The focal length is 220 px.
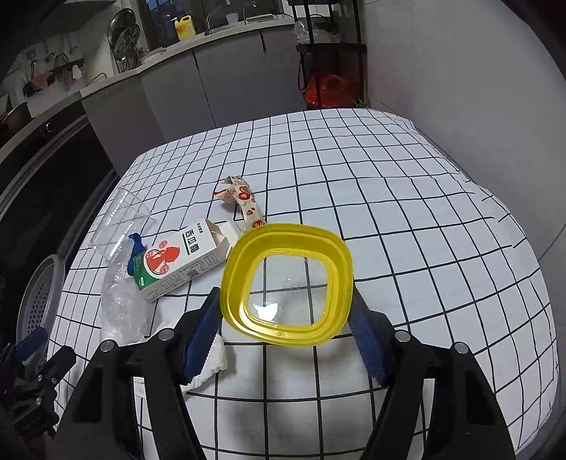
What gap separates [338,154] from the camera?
1.027 feet

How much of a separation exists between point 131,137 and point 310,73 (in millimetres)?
962

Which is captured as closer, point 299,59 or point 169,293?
point 169,293

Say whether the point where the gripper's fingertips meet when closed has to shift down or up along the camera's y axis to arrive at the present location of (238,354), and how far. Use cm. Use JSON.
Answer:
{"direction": "down", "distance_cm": 5.3}

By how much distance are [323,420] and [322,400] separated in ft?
0.053

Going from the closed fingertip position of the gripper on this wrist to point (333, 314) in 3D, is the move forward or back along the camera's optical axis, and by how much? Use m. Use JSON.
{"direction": "back", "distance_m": 0.021}

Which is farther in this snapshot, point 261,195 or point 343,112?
point 343,112

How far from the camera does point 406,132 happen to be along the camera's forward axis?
0.342m

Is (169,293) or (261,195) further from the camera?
(261,195)

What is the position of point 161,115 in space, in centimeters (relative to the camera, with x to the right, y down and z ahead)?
(-72.6, -74.5, 97.6)

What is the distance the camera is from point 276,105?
3.335 feet

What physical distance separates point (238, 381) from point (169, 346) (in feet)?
0.331

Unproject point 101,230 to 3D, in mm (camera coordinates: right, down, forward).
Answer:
(-252, -15, 220)

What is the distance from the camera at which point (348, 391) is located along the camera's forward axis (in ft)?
0.405

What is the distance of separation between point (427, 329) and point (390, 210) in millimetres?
137

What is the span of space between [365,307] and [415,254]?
0.422 feet

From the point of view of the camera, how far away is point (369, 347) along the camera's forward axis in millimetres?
76

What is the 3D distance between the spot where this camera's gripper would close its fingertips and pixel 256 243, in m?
0.040

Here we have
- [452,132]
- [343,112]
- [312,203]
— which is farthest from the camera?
[343,112]

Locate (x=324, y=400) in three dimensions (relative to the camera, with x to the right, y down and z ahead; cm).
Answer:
(2.8, 11.3, 12.3)

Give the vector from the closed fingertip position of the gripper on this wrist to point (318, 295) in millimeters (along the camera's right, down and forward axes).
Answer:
(28, 9, 49)

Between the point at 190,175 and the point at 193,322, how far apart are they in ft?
1.079

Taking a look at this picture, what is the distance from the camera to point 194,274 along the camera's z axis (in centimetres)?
20.2

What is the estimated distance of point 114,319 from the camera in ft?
0.463

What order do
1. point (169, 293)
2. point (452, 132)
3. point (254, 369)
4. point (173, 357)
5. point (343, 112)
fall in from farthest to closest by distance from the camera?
point (343, 112) → point (452, 132) → point (169, 293) → point (254, 369) → point (173, 357)

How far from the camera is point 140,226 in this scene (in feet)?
0.929

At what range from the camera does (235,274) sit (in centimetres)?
12.5
